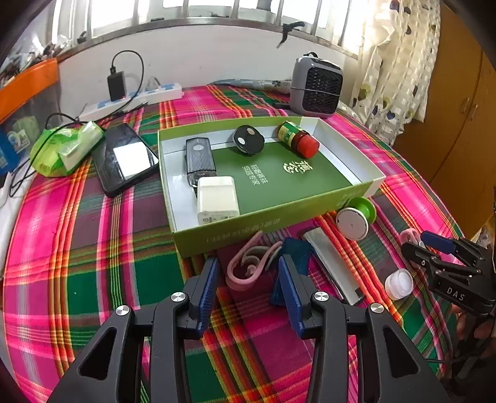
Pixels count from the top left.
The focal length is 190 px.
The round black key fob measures 4.0 cm across.
